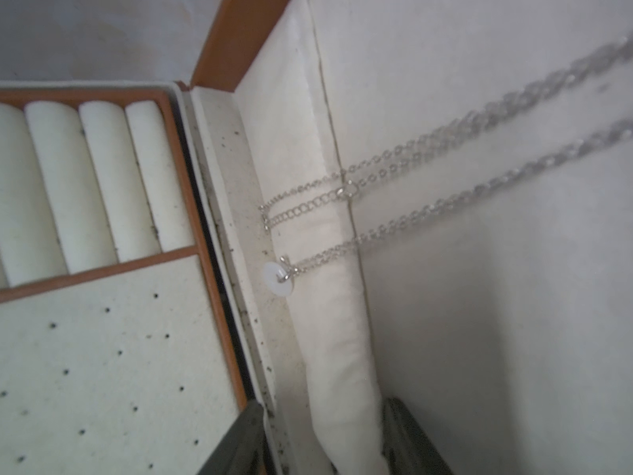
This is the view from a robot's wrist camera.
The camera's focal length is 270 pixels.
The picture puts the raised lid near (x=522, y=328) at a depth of 61mm.
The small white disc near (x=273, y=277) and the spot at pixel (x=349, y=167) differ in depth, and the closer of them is the spot at pixel (x=349, y=167).
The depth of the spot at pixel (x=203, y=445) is 99mm.
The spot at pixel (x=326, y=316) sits 96mm from the camera.
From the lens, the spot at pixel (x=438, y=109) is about 67mm away.
